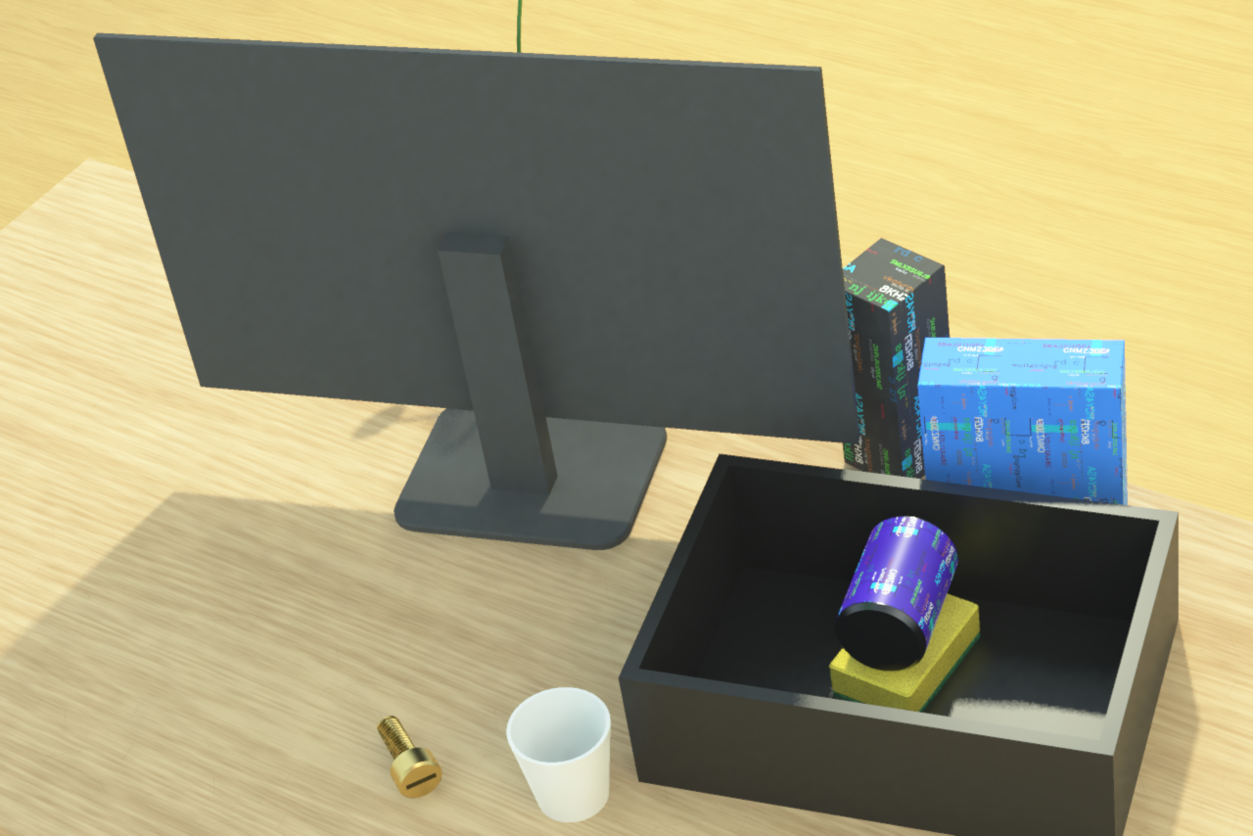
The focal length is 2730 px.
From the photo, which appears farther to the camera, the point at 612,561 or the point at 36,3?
the point at 36,3

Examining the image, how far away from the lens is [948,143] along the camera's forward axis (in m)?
3.829

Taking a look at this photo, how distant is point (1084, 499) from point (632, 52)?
6.553 feet

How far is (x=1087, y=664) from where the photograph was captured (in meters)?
2.194

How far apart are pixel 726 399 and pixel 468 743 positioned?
0.366 m

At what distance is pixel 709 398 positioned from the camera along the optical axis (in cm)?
232.8

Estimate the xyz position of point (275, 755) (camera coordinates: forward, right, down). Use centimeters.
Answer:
(224.2, -28.8, 27.7)

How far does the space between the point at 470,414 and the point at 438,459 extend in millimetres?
64

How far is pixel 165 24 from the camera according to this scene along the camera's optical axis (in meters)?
4.349

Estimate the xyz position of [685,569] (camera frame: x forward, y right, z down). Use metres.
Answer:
(2.178, 0.047, 0.121)

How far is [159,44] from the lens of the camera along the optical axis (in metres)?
2.233

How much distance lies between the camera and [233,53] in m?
2.217

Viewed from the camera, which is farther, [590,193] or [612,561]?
[612,561]

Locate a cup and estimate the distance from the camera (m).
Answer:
(564, 751), 2.174 m

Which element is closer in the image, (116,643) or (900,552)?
(900,552)

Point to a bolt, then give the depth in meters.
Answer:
(409, 761), 2.166 meters

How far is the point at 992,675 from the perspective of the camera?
86.56 inches

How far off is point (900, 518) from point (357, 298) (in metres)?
0.517

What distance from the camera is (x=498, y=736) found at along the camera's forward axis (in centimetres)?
222.4
